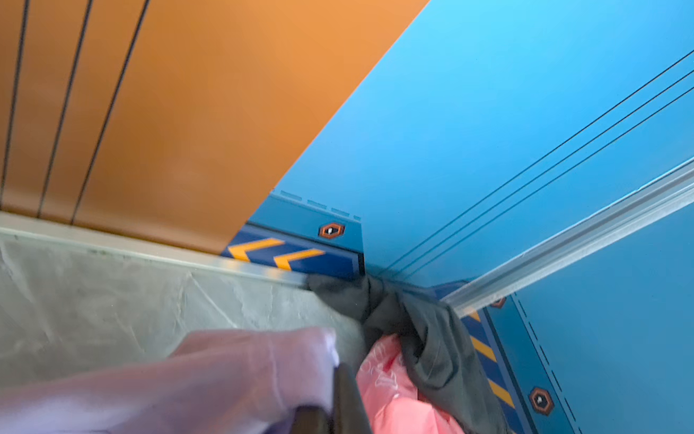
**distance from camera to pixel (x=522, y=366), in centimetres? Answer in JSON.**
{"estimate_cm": 78.0}

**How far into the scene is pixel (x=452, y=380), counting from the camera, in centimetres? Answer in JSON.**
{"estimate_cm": 52.6}

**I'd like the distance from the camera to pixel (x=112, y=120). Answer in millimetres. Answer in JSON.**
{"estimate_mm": 345}

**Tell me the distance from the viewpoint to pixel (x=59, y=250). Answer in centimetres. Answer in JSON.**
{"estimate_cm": 41.6}

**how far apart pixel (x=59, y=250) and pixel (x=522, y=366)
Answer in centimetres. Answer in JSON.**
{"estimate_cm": 82.9}

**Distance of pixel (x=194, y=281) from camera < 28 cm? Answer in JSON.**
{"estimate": false}

